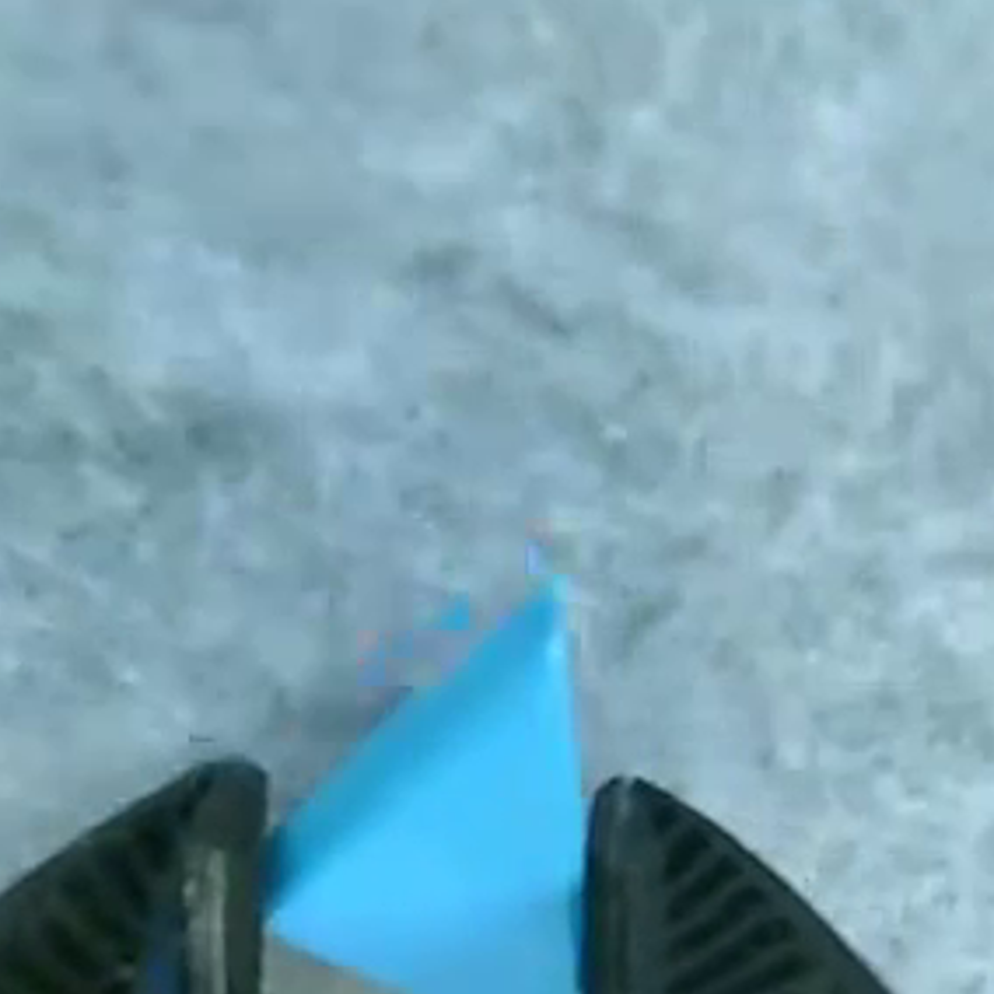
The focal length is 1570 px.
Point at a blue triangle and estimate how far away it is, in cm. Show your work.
Position in the image: (432, 866)
Edge pixels: (273, 851), (587, 831)
Span in the image = sqrt((587 - 273)^2 + (851 - 831)^2) = 315 px
Physical span ≈ 2.3 cm
Depth = focal length * physical span / span in the image = 1570 * 2.3 / 315 = 11.5 cm
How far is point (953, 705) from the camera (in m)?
0.123
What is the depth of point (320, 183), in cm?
10.4
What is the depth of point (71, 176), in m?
0.105
